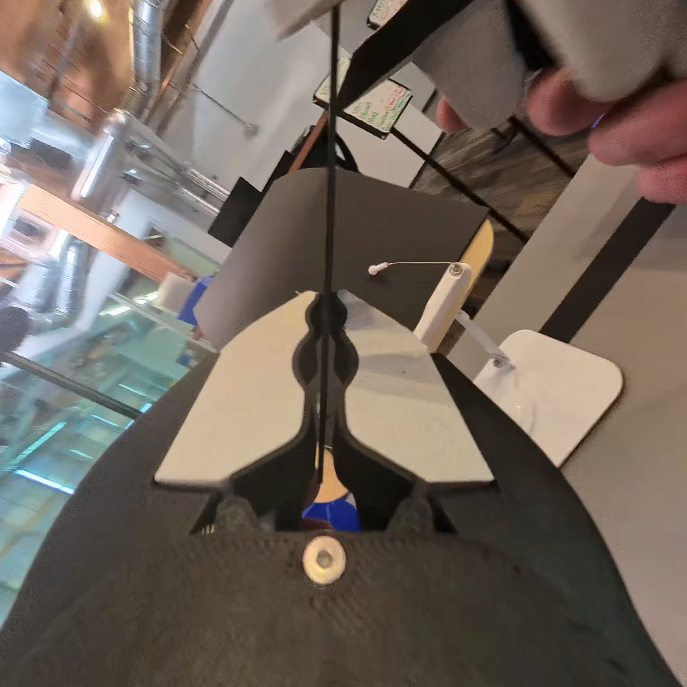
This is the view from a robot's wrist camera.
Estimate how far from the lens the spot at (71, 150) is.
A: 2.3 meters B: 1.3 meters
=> A: 2.3 meters
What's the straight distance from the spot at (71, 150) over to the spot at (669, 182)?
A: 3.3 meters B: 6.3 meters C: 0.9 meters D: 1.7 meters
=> A: 3.3 meters
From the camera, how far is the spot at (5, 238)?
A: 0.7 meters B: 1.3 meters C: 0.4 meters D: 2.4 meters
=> D: 2.4 meters
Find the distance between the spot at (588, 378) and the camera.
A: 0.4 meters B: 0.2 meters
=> A: 0.4 meters
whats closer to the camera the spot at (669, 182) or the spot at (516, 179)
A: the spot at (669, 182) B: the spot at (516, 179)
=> A: the spot at (669, 182)
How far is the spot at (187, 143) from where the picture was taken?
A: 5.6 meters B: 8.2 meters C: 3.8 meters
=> C: 3.8 meters
